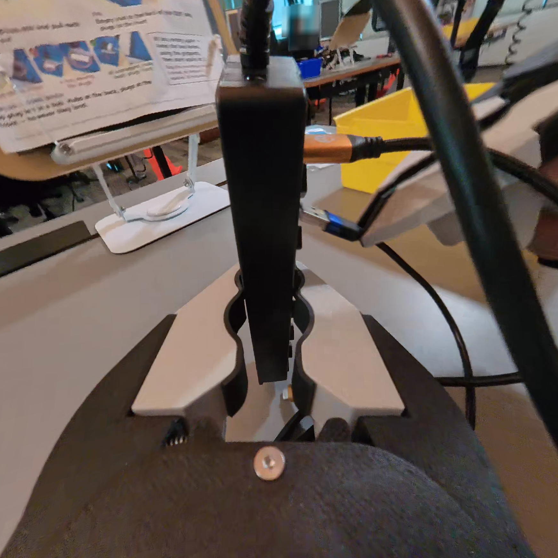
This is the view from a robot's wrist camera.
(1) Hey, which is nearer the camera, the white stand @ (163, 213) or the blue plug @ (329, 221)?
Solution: The blue plug is nearer the lens.
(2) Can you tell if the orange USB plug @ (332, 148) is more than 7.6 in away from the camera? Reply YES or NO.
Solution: NO
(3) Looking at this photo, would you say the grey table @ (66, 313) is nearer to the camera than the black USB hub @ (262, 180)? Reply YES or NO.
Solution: NO
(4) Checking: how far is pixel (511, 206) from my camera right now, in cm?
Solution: The depth is 11.5 cm.
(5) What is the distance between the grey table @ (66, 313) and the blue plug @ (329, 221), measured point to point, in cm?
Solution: Looks like 32.3 cm.
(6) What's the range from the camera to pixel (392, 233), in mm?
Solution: The camera is 115 mm from pixel (392, 233).
